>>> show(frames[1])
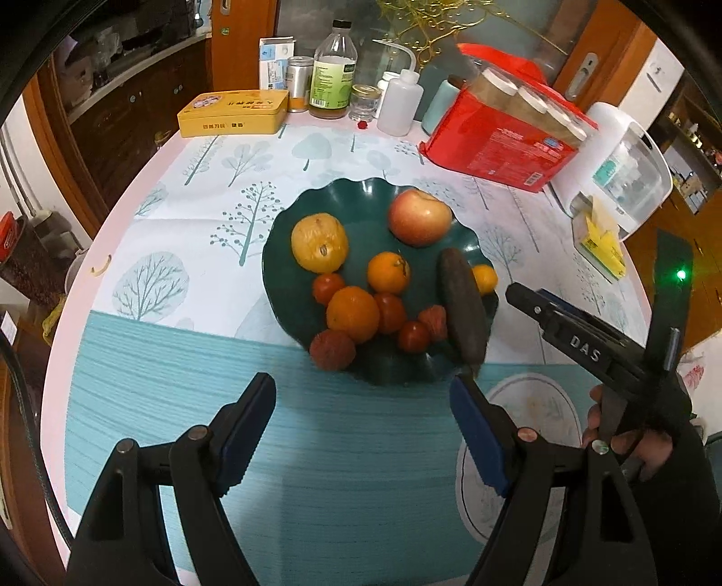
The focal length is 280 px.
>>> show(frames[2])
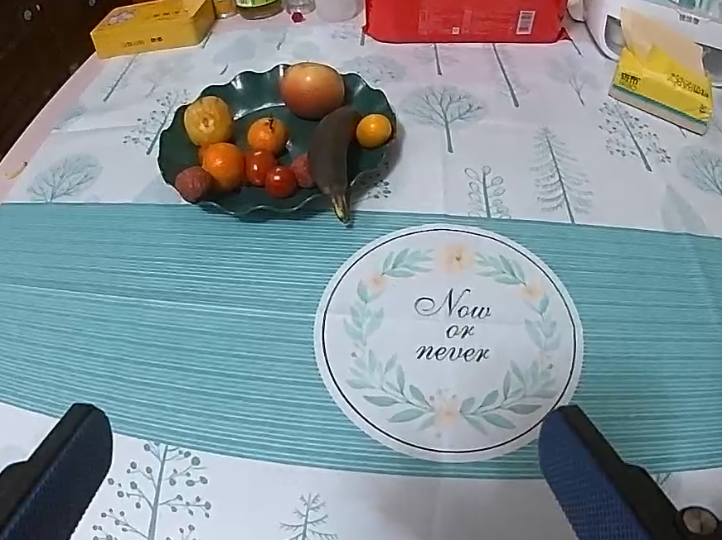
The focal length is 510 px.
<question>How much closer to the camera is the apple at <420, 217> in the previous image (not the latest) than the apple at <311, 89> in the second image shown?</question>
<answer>24 centimetres</answer>
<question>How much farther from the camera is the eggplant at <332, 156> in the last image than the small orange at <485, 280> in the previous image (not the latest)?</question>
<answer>16 centimetres</answer>
